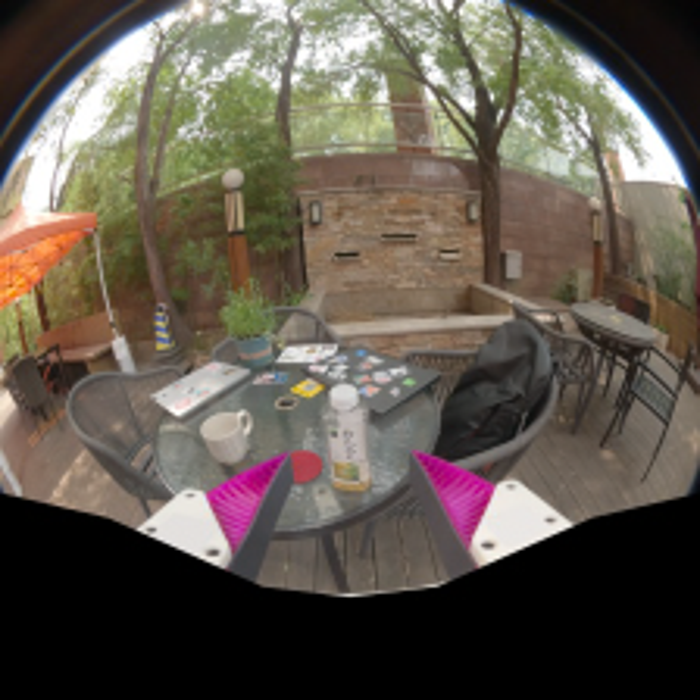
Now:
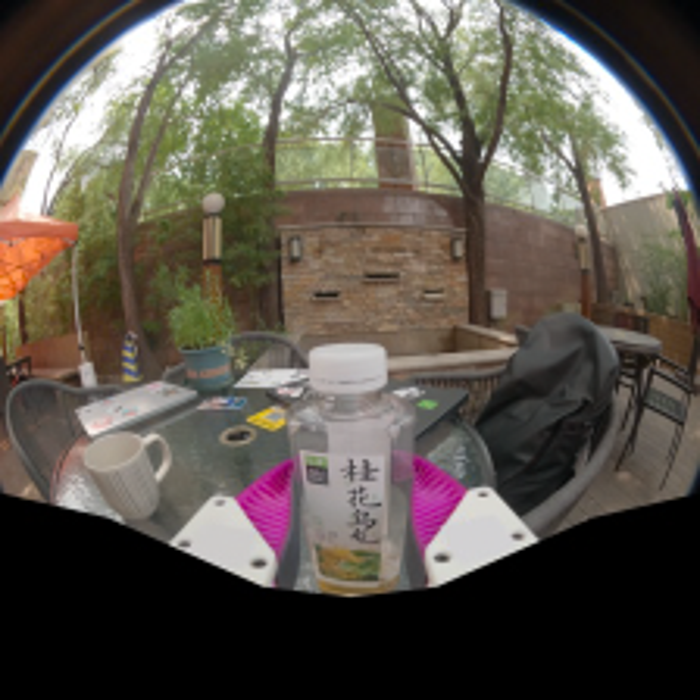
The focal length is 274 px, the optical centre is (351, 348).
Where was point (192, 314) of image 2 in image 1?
[241, 312]
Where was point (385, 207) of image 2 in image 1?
[402, 170]
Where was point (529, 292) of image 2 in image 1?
[544, 255]
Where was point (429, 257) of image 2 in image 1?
[445, 219]
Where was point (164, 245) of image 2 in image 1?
[186, 218]
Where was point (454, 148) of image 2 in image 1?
[469, 114]
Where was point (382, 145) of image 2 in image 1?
[398, 109]
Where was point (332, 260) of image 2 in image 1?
[351, 223]
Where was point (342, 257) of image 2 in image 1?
[360, 220]
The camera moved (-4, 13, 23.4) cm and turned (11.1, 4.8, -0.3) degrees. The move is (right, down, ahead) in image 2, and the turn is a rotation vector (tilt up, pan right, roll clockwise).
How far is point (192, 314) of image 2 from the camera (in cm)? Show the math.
Match in image 1: (241, 312)
Lens distortion: too large to triangulate
Depth: about 59.6 cm
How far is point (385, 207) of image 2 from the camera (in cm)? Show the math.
Match in image 1: (402, 170)
Lens distortion: too large to triangulate
Depth: about 329.8 cm
